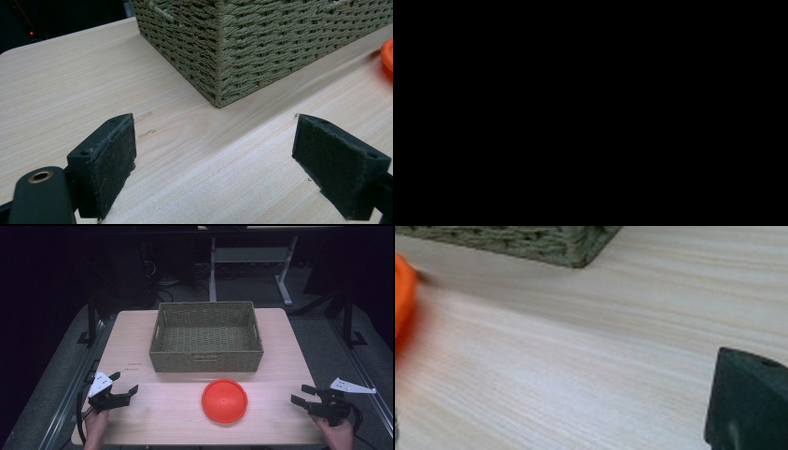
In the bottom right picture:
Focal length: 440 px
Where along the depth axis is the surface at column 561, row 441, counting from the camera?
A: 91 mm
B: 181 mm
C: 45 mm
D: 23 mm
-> B
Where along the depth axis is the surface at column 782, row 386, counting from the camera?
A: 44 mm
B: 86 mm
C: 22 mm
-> B
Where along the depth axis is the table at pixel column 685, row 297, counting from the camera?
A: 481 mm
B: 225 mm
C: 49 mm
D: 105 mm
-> B
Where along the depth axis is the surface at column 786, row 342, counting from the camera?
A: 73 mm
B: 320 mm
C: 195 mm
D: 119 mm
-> C
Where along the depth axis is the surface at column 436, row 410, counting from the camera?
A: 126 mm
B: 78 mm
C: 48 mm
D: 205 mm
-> D
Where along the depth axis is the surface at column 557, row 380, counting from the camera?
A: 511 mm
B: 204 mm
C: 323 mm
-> B
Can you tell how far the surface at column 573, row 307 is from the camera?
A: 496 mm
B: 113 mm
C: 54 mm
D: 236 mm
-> D
